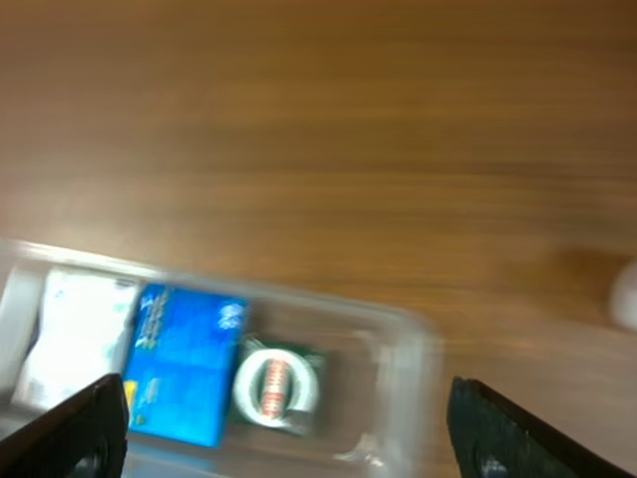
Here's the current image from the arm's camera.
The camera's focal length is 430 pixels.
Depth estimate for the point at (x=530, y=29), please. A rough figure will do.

Roughly 41 centimeters.

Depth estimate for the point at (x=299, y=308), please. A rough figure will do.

Roughly 37 centimeters.

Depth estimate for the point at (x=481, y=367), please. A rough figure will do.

Roughly 35 centimeters.

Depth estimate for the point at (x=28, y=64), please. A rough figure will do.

Roughly 45 centimeters.

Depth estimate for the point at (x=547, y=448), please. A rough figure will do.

Roughly 6 centimeters.

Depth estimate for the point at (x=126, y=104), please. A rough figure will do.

Roughly 43 centimeters.

